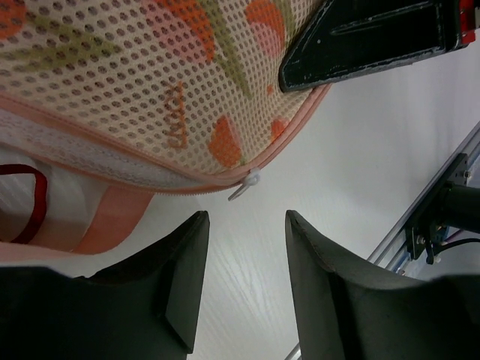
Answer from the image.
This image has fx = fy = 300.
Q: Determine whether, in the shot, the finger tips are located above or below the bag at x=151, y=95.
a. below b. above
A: a. below
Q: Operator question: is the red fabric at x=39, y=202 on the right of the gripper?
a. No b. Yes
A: a. No
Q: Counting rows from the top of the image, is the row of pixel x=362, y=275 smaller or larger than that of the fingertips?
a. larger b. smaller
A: a. larger
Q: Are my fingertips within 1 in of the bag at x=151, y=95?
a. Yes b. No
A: b. No
